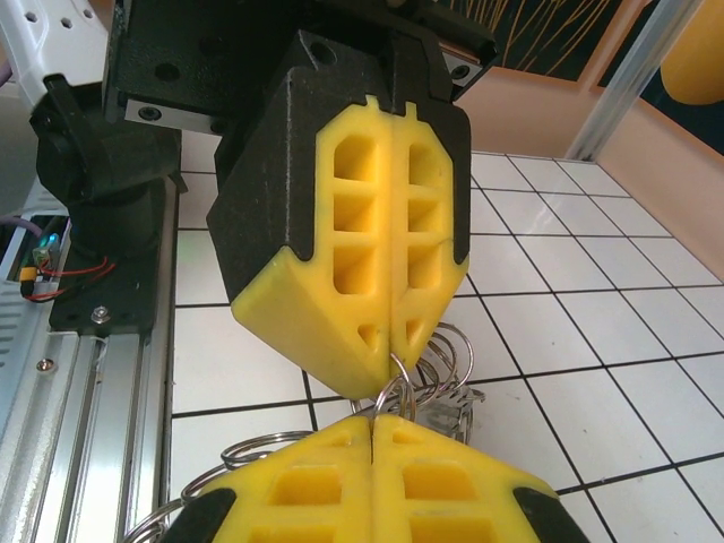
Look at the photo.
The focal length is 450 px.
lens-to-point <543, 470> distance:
346 mm.
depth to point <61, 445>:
278 mm.
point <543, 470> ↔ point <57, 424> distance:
349 mm.
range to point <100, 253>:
369 mm.
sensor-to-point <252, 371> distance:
347 mm.
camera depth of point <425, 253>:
111 mm.
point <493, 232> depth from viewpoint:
566 mm.
